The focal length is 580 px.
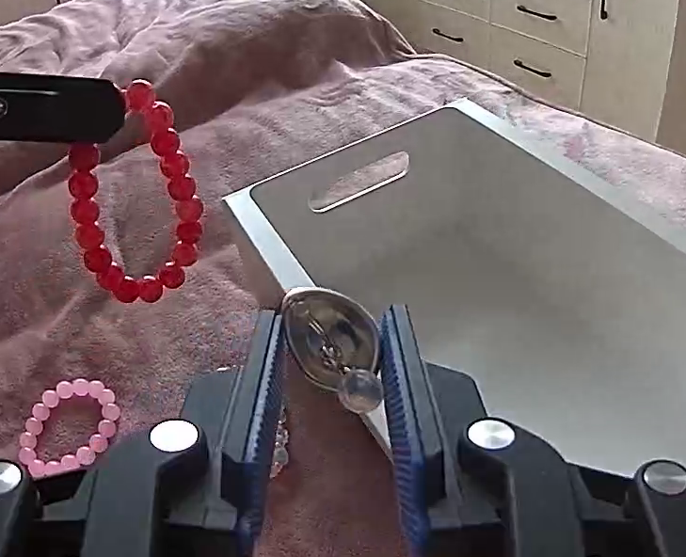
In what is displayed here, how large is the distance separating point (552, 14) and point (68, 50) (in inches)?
48.44

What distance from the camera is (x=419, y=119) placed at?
38.5 centimetres

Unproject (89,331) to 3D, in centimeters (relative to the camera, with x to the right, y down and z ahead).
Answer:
(-18.6, 4.5, 40.0)

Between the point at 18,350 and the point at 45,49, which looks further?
the point at 45,49

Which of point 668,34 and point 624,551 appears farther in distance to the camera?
point 668,34

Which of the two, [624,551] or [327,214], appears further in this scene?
[327,214]

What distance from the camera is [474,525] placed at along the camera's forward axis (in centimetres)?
7.3

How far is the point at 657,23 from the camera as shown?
1.130 meters

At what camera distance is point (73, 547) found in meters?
0.070

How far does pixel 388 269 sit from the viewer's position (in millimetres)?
427

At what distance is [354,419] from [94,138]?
0.784 feet

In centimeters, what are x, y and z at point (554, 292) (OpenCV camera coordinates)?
(13.8, 1.2, 36.2)

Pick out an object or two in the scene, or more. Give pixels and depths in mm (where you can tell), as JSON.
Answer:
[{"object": "clear bead bracelet", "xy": [336, 338]}, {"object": "light pink bead bracelet", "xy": [70, 427]}, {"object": "box", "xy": [534, 258], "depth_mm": 372}]

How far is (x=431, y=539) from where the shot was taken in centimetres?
7.4

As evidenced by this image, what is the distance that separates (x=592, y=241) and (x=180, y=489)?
0.291 m

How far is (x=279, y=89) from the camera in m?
0.620

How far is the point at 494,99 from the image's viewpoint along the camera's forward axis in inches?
22.53

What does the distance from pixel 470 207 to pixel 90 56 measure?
0.683m
